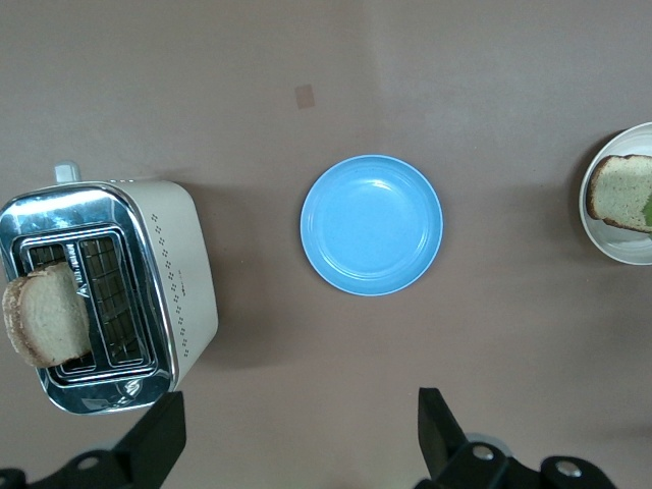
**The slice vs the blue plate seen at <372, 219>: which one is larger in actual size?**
blue plate

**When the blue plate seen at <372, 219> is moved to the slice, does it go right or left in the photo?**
left

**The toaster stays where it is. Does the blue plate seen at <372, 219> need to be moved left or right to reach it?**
left

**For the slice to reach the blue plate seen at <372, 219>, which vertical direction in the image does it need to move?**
up

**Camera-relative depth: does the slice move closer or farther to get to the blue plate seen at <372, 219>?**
farther

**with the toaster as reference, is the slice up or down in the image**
down

